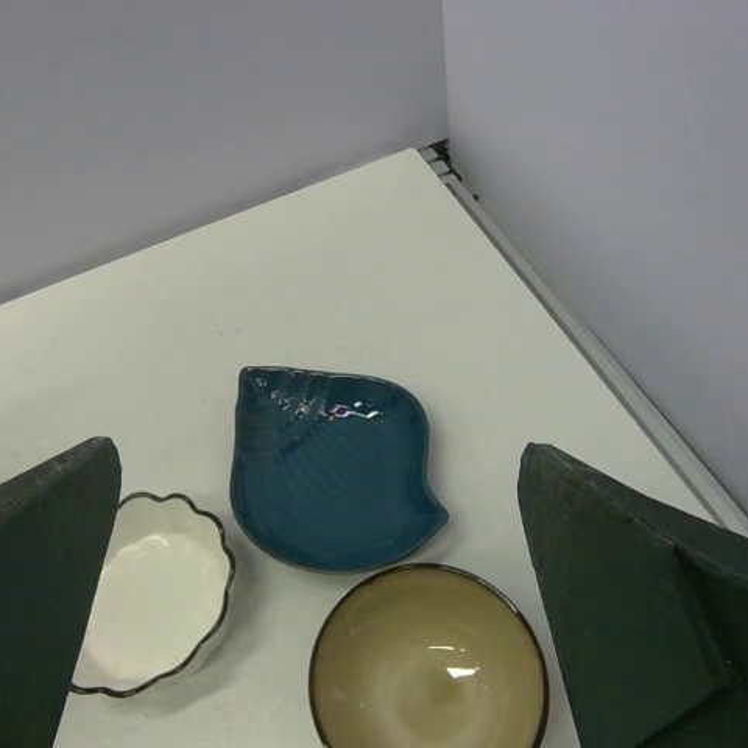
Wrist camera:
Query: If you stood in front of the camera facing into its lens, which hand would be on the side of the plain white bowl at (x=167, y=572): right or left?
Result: Right.
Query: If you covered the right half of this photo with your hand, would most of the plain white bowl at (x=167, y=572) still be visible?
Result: Yes.
